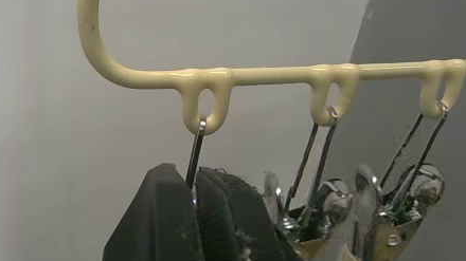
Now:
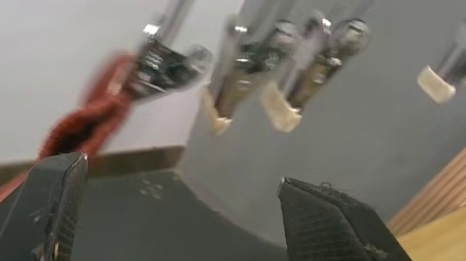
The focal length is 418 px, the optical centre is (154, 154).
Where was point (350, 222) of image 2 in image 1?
on the gripper
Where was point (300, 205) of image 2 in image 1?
on the gripper
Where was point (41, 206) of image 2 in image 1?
on the gripper
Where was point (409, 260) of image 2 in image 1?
on the gripper
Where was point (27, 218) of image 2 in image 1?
on the gripper
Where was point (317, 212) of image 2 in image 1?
on the gripper
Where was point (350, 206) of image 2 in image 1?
on the gripper
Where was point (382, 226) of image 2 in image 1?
on the gripper
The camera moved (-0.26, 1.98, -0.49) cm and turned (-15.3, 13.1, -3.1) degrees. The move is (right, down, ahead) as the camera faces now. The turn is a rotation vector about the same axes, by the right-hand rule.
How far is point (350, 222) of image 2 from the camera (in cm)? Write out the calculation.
In image 1: it moves with the camera, so can't triangulate
Estimated depth: about 7.5 cm
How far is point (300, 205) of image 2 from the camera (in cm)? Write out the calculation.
In image 1: it moves with the camera, so can't triangulate
Estimated depth: about 9.4 cm
